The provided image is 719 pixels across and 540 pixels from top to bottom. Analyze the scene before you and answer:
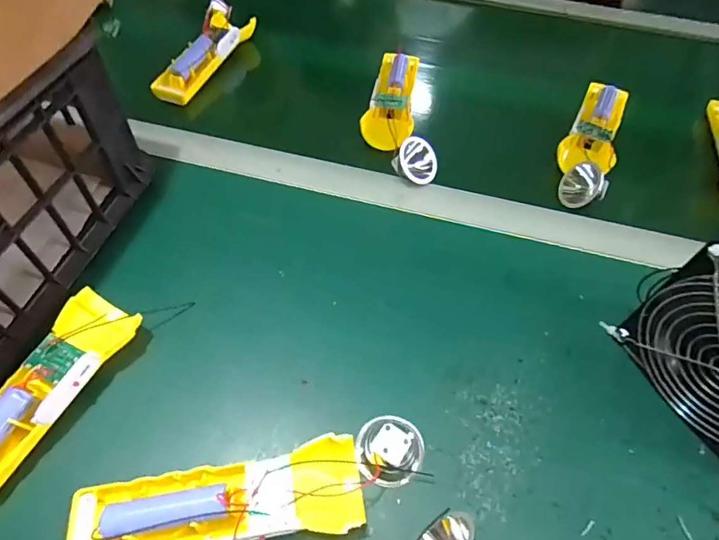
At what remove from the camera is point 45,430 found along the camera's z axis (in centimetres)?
29.0

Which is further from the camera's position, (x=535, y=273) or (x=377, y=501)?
(x=535, y=273)

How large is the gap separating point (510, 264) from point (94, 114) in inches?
13.84

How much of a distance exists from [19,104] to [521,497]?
39.4 centimetres

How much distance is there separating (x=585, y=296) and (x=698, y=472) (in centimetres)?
13.9

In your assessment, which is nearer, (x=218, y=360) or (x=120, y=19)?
(x=218, y=360)

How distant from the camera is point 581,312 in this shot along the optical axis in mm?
372

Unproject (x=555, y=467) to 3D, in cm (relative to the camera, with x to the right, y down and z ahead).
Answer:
(12.9, 13.0, 30.5)

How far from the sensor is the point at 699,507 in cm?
29.2

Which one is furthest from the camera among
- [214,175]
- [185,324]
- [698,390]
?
[214,175]

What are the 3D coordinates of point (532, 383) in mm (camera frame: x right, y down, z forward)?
(126, 82, 337)

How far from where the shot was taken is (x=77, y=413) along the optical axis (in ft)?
1.015

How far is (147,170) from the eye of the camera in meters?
0.436

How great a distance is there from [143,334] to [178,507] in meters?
0.135

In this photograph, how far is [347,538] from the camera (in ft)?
0.907

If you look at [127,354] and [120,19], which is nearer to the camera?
[127,354]

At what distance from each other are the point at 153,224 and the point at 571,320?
35.8 centimetres

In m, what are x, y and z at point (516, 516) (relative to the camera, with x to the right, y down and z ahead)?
(0.097, 0.152, 0.286)

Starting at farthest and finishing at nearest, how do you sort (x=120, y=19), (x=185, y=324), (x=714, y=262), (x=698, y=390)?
1. (x=120, y=19)
2. (x=185, y=324)
3. (x=698, y=390)
4. (x=714, y=262)

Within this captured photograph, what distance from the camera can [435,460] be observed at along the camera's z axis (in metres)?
0.305

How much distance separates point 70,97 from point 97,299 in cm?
14.1

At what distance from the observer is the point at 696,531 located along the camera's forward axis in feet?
0.934

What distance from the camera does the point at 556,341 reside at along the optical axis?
1.164 ft
